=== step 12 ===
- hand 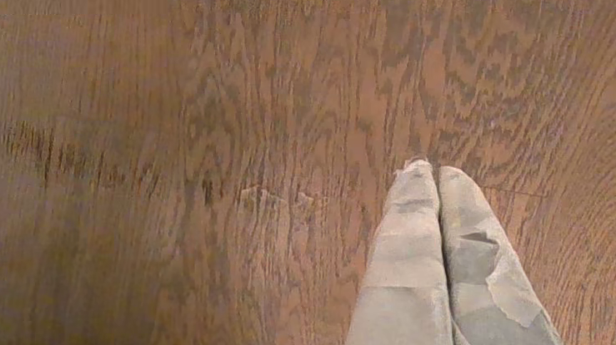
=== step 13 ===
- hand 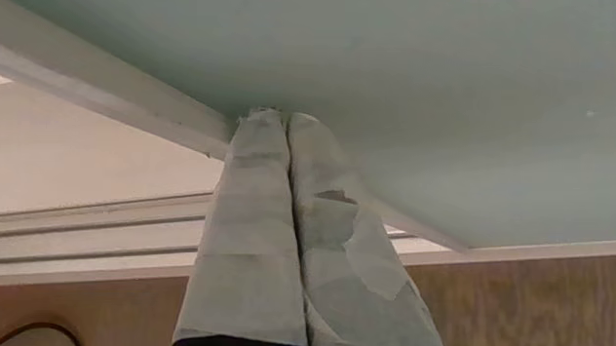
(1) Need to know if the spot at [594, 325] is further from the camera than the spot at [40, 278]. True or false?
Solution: false
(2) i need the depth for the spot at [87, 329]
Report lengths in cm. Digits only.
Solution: 94.5
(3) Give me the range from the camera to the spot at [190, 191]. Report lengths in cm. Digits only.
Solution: 84.6
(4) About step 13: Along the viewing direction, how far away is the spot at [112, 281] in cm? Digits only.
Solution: 94.7
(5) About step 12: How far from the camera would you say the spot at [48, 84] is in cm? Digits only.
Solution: 61.2
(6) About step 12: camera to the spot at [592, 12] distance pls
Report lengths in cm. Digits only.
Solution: 55.1
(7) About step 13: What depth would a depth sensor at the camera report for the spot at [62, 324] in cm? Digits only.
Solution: 95.9
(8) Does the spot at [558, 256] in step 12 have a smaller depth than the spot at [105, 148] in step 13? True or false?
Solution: true
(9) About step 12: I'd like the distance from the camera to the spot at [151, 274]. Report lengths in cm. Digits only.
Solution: 60.3
